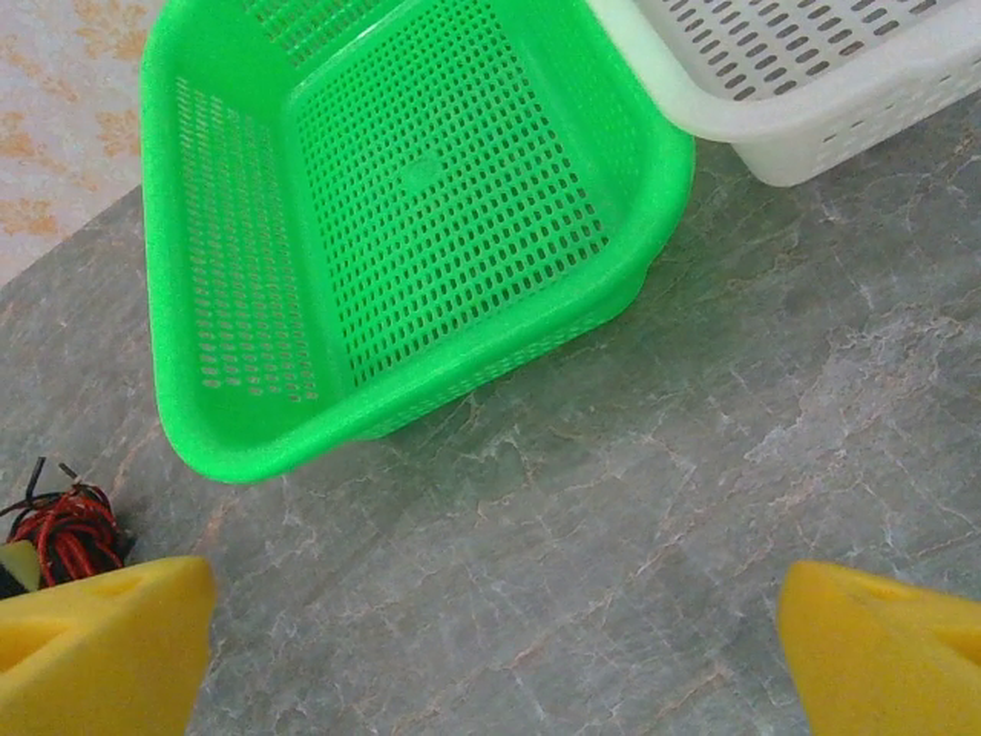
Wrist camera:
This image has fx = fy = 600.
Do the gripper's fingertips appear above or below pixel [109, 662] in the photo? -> The gripper's fingertips appear above pixel [109, 662] in the photo.
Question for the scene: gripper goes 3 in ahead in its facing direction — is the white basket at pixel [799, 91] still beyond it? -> Yes.
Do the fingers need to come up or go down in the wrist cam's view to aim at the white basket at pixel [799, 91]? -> I'd say up.
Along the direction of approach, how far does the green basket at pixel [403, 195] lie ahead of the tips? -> Roughly 12.7 in ahead of the tips.
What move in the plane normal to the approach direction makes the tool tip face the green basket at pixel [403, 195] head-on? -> About 2.4 in left and 0.1 in up.
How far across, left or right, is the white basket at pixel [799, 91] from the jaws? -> That's 3.6 in right.
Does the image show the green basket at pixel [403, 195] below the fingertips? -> No.
